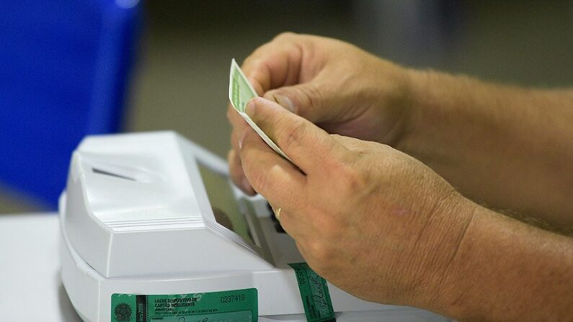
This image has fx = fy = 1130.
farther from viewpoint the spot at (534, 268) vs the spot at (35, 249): The spot at (35, 249).
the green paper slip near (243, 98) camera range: 67.8 cm.
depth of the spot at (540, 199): 83.9 cm.
